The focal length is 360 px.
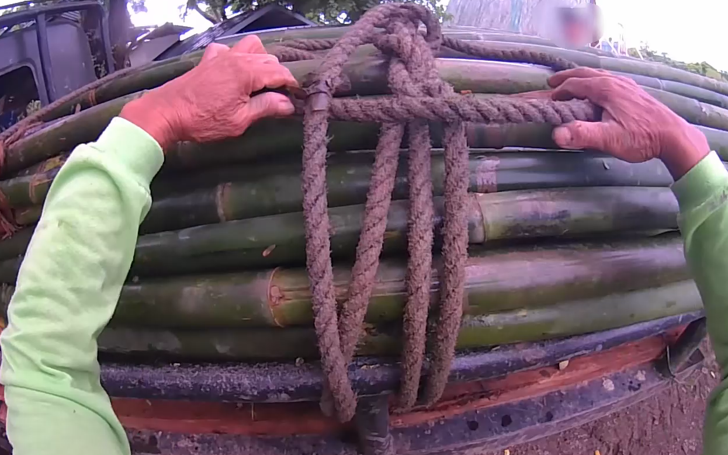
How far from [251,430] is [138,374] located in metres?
0.23

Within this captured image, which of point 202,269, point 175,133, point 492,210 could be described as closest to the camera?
point 175,133

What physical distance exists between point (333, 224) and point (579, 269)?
9.13 inches

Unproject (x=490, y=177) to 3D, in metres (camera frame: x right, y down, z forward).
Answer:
(0.119, -0.049, 0.326)

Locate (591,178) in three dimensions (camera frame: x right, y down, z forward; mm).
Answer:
(235, -55, 318)

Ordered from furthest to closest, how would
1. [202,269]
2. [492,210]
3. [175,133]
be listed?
1. [202,269]
2. [492,210]
3. [175,133]

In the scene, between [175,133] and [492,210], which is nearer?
[175,133]

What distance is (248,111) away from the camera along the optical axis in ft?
0.89

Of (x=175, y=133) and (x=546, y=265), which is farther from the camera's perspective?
(x=546, y=265)

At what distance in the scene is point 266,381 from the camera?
34.6cm

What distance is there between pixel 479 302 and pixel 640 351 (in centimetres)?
50.4

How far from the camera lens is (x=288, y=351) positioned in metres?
0.35

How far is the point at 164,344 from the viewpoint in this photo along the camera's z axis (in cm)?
36.3

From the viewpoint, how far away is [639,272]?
0.29 metres

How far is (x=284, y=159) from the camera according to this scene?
1.156 ft

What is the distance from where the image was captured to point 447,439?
1.633 feet

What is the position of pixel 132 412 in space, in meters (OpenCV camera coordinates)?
(-0.414, 0.313, 0.473)

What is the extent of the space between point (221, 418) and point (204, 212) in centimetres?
35.4

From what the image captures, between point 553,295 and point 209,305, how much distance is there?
1.071 feet

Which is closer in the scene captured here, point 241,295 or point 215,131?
point 215,131

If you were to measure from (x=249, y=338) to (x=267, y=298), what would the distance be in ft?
0.24

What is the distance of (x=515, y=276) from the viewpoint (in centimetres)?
29.6

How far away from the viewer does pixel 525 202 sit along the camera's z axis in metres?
0.29
